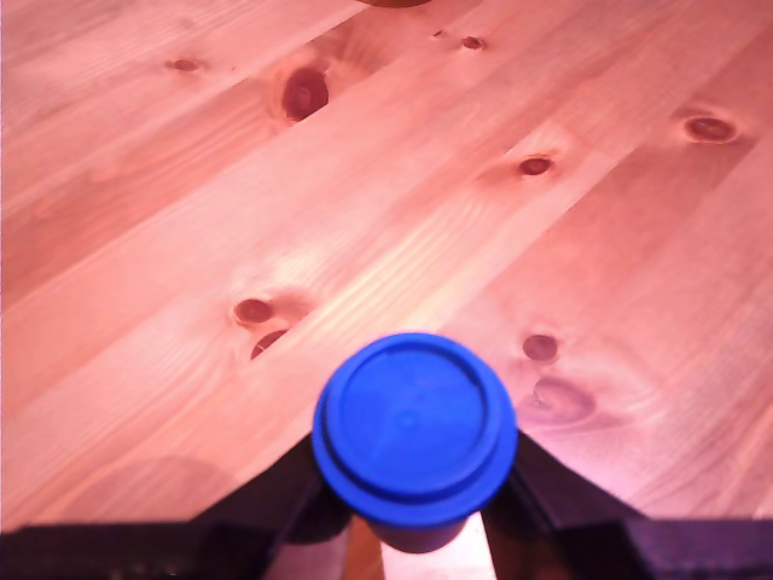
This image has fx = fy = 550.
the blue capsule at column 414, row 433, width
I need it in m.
0.032
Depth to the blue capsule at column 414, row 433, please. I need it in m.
0.083
